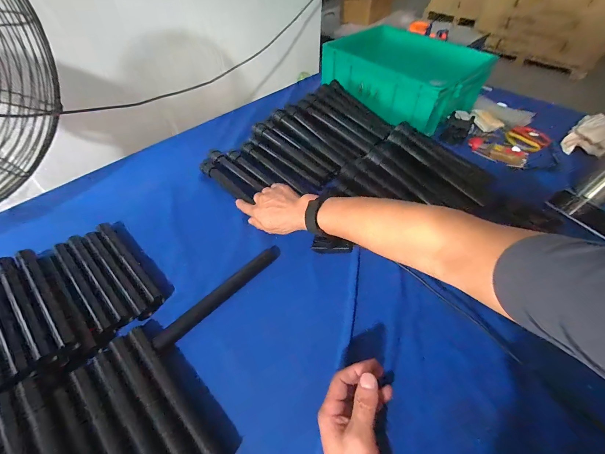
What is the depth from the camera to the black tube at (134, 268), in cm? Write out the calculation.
Opposite edges: (101, 224), (161, 304)
Physical span parallel to the image plane ≈ 17.8 cm
Span in the image = √((161 - 101)² + (304 - 224)²) = 100 px
Focal length ≈ 270 px
Distance from the camera = focal length × physical span / span in the image = 270 × 17.8 / 100 = 48.1 cm
